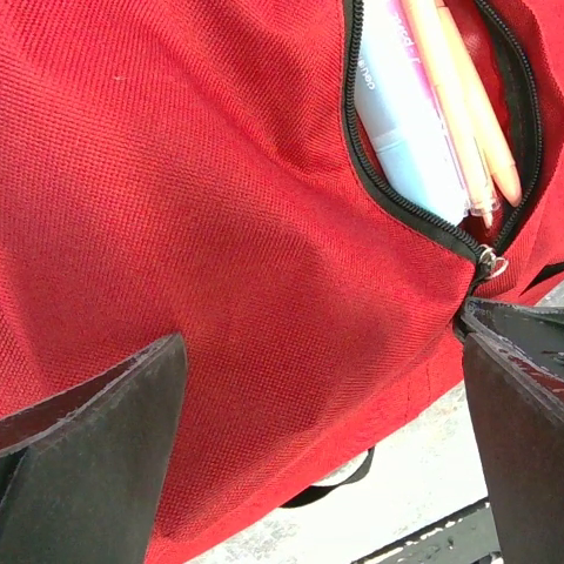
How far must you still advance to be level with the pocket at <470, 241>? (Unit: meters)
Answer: 0.056m
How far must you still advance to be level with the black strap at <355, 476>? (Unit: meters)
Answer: 0.028m
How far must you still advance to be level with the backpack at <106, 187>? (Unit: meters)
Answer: 0.025m
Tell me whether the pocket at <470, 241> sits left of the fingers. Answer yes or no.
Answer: no
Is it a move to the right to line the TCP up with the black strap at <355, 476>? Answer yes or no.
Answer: yes
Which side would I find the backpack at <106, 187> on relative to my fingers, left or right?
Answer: left
